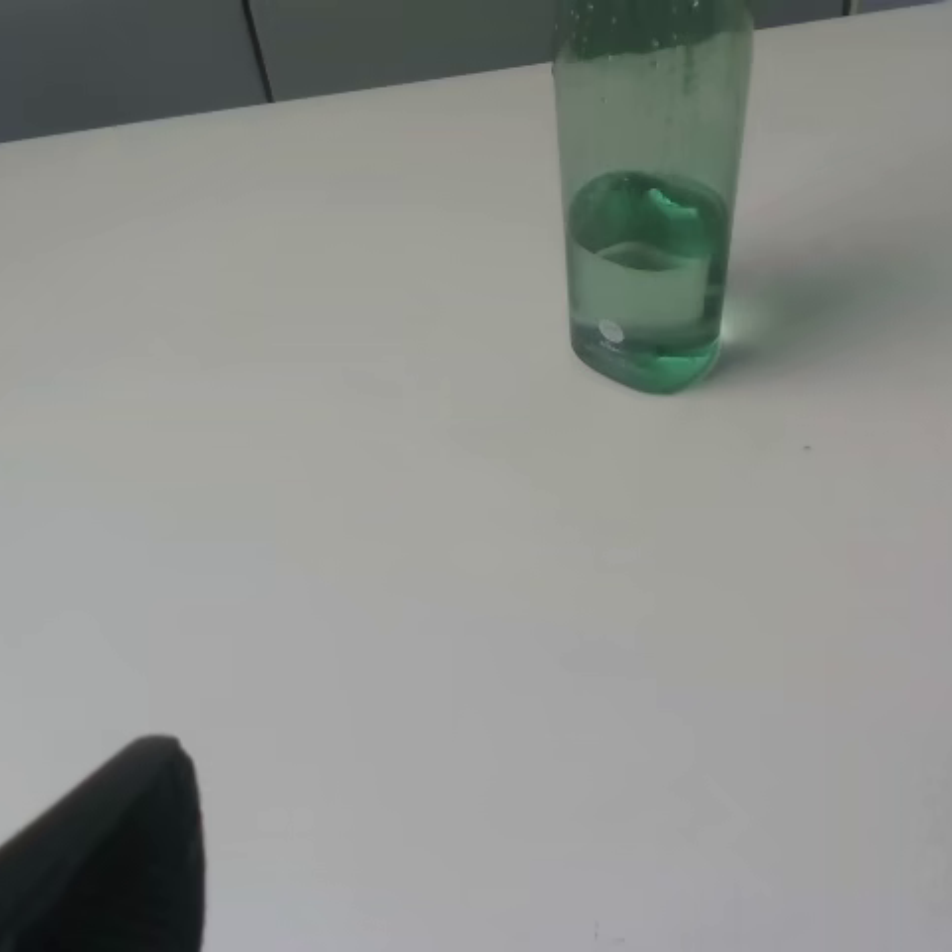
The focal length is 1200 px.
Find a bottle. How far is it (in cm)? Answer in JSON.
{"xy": [651, 70], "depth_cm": 40.2}
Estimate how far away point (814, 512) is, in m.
0.46
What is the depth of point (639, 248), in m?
0.46
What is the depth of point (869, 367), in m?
0.51
